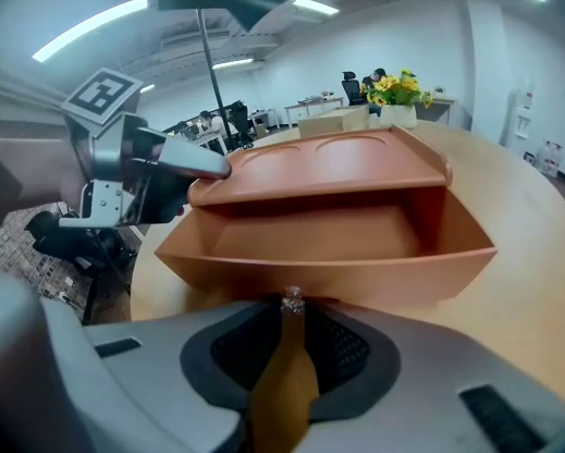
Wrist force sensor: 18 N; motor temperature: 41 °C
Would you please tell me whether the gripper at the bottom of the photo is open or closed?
It looks closed or nearly closed.
What's the distance to point (253, 192) from the camera position? Round it.
0.13 m
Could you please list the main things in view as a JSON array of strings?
["orange-brown box with a raised flap", "round wooden table", "yellow flowers in a white pot", "pale box", "gripper with a square black-and-white marker", "gripper jaws in the foreground", "office chair", "ceiling lights"]
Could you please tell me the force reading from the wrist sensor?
18 N
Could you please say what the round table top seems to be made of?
Wood, or a wood-look laminate.
In this picture, how far from the camera is point (363, 270)? Round it.
0.09 m
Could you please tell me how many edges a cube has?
12 edges
Calculate the distance from the lid at (323, 161) to point (253, 192). Round it.
0.07 m
